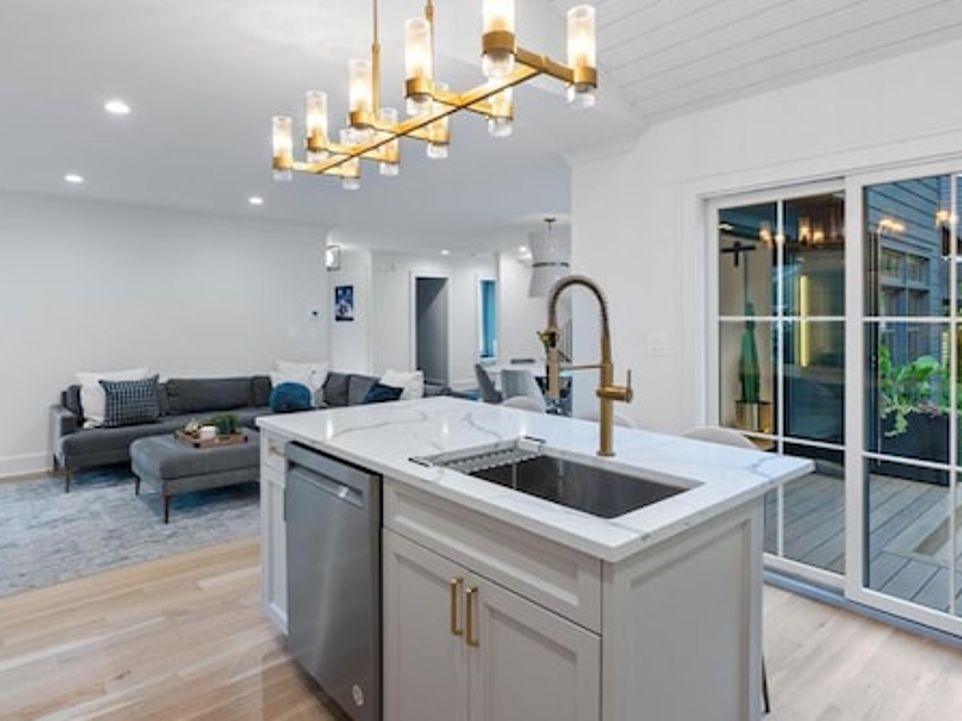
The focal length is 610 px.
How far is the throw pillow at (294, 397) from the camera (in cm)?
550.4
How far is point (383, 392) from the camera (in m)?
5.48
